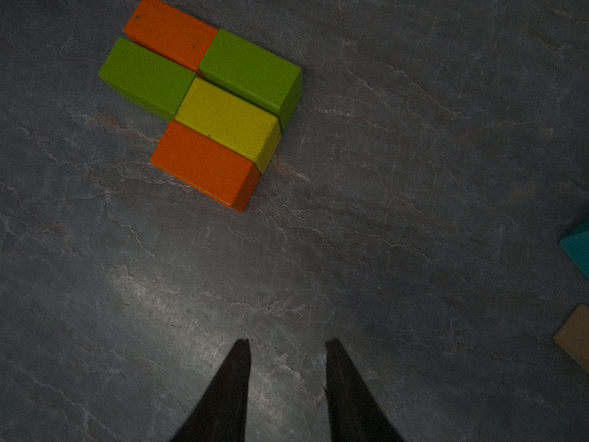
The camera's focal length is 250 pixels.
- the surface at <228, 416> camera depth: 7 cm
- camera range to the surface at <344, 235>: 17 cm
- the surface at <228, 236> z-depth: 17 cm
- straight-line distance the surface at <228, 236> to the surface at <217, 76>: 10 cm
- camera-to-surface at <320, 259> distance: 17 cm
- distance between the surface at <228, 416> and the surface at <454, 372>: 16 cm
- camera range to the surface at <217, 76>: 15 cm
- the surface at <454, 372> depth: 16 cm
